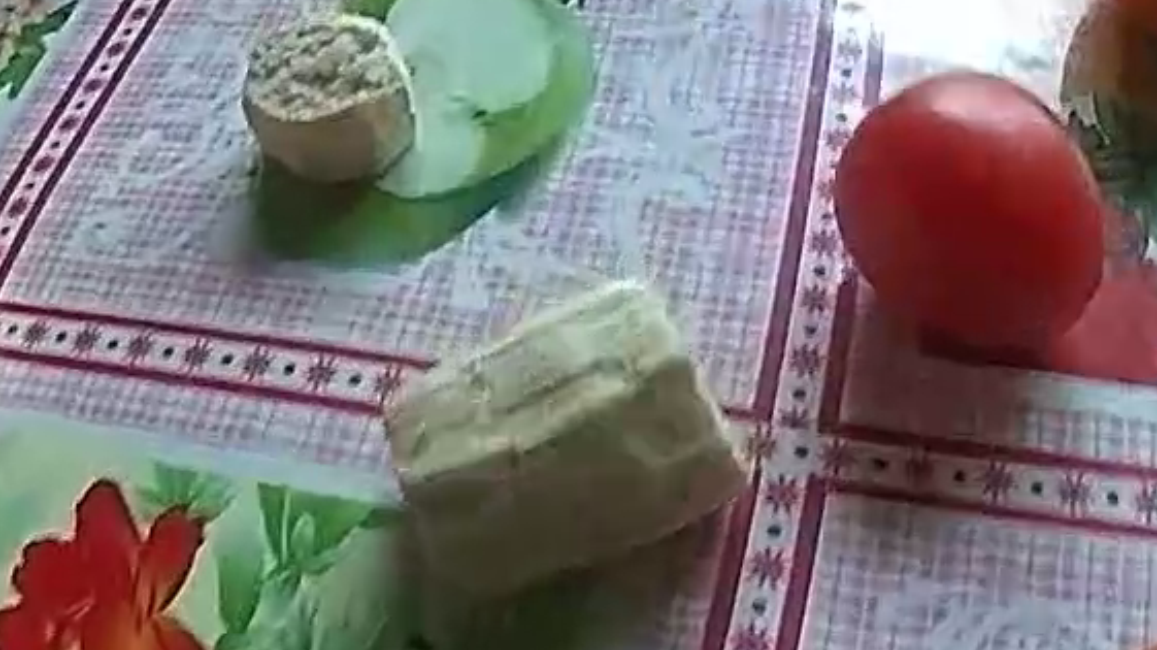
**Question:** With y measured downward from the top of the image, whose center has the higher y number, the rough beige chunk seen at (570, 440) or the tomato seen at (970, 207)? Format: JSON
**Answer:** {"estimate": "the rough beige chunk"}

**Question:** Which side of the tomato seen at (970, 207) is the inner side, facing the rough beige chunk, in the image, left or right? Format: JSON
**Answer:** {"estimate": "left"}

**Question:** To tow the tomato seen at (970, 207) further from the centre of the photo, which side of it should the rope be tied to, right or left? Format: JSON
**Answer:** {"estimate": "right"}

